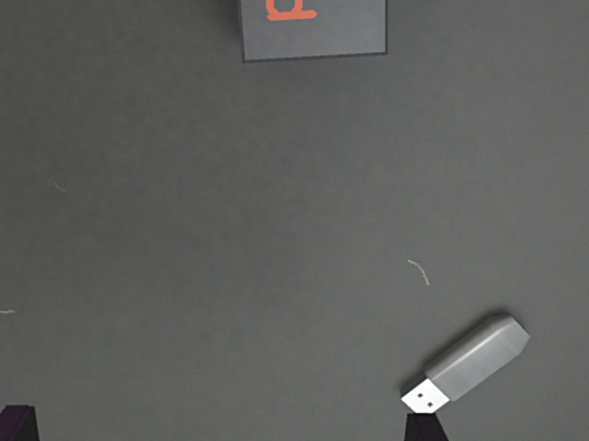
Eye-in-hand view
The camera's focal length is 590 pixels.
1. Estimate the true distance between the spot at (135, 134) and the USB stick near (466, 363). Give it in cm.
13 centimetres
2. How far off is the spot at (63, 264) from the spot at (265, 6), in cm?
11 centimetres
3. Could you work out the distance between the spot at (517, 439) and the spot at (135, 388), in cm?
14 centimetres
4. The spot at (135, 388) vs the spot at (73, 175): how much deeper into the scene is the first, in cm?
3 centimetres
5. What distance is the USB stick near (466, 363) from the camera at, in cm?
20 centimetres
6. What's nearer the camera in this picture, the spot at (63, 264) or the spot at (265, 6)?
the spot at (265, 6)
